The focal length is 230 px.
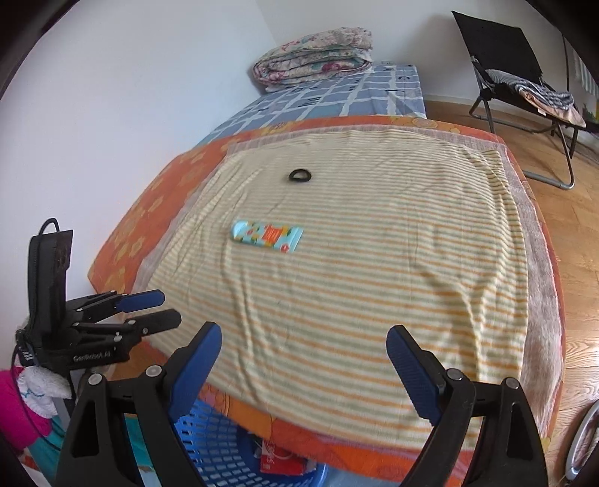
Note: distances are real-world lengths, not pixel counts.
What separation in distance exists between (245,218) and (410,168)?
26.8 cm

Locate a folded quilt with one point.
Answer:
[314, 56]

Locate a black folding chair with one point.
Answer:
(504, 51)

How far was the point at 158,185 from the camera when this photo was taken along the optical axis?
702 mm

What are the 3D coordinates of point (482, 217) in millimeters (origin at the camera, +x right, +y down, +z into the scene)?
(228, -54, 222)

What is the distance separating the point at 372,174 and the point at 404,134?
14.6cm

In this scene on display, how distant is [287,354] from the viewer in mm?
211

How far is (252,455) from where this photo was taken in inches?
14.38

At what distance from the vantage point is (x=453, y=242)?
0.726ft

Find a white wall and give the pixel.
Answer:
(112, 112)

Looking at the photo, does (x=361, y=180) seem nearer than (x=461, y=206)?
No

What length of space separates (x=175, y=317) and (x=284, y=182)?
27.5cm

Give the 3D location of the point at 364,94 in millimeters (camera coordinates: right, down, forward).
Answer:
(231, -616, 672)

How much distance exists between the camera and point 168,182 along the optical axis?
0.66 meters

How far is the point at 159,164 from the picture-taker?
808mm

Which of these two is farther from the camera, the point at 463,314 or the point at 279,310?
the point at 279,310

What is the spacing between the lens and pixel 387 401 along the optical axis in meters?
0.16

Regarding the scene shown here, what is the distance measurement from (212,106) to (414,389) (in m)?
1.34

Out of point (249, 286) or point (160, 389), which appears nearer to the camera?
point (160, 389)

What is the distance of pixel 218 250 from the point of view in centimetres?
32.7
